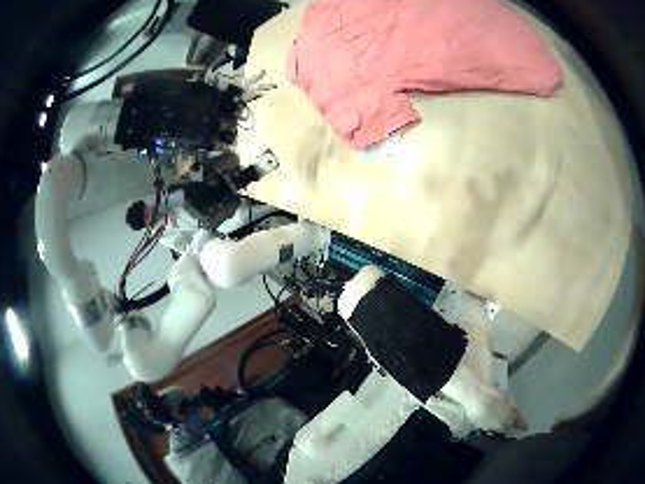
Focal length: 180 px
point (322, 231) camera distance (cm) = 51.3
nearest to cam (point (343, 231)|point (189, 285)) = point (189, 285)
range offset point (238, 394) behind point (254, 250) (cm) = 6.9
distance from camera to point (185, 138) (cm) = 14.9
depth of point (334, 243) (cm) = 52.1
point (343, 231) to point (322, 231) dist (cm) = 10.3
